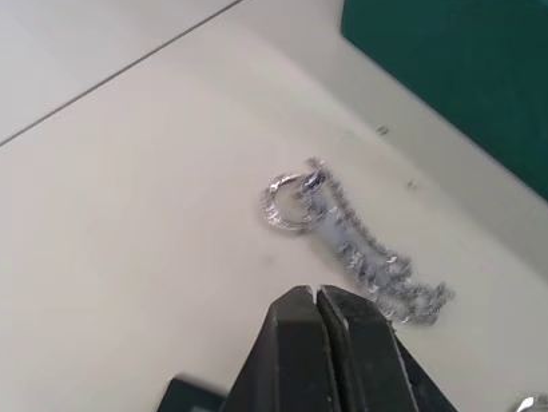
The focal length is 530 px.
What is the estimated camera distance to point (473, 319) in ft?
0.505

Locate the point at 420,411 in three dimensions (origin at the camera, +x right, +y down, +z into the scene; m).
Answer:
(0.018, 0.026, 0.064)

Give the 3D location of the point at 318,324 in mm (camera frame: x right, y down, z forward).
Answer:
(6, 17, 76)

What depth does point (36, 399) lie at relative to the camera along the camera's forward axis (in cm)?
13.9

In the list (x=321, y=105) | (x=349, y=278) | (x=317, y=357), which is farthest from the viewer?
(x=321, y=105)

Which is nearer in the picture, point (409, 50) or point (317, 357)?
point (317, 357)

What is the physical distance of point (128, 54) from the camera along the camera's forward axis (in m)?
0.210

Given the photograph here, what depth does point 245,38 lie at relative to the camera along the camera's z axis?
0.216 metres

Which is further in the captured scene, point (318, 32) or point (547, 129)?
point (318, 32)

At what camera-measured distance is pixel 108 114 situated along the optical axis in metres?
0.194

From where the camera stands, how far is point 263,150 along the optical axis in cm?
18.6

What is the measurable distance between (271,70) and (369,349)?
0.155 metres

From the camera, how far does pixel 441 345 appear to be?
149 millimetres

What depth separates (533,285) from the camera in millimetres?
161

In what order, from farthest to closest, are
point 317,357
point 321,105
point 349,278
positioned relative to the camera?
1. point 321,105
2. point 349,278
3. point 317,357

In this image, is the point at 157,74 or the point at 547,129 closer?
the point at 547,129

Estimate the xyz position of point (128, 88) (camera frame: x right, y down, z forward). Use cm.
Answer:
(-5.5, -4.4, 20.1)

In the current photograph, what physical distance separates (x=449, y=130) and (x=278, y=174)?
0.065 meters

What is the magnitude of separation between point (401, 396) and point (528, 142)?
13.2 cm

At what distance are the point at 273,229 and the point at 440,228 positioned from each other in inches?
2.13

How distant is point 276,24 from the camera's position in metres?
0.221

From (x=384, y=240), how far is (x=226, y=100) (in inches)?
3.08
